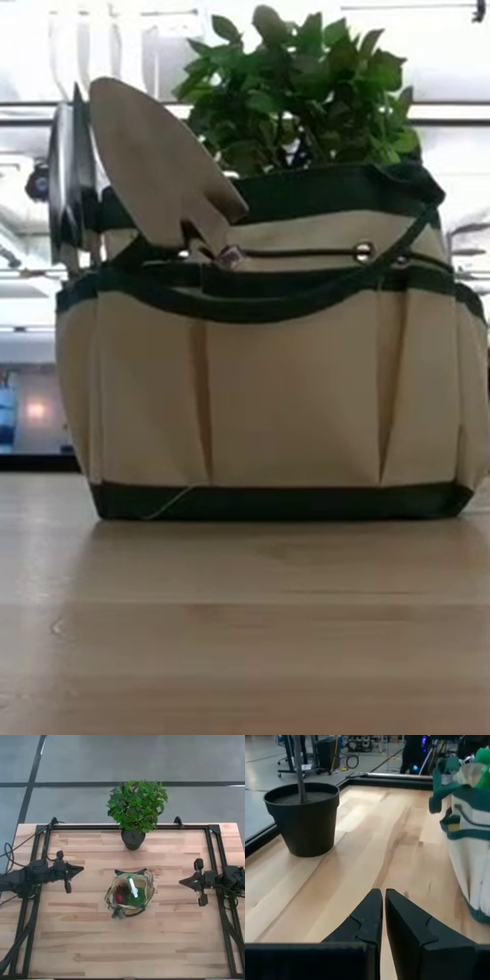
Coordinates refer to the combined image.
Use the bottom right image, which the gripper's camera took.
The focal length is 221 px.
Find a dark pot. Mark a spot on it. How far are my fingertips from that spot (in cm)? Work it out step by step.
Where the fingertips would meet: at (383, 898), depth ~ 11.0 cm
Dark pot: at (303, 818), depth ~ 32.0 cm
Forward = object depth - fingertip depth = 32.0 - 11.0 = 21.0 cm
Right of the fingertips ~ -9.7 cm
Down from the fingertips ~ -7.9 cm
Straight-line distance = sqrt(forward**2 + right**2 + down**2) = sqrt(21.0**2 + (-9.7)**2 + (-7.9)**2) = 24.4 cm
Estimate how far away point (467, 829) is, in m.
0.216
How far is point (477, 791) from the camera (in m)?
0.192
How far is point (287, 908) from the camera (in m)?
0.278
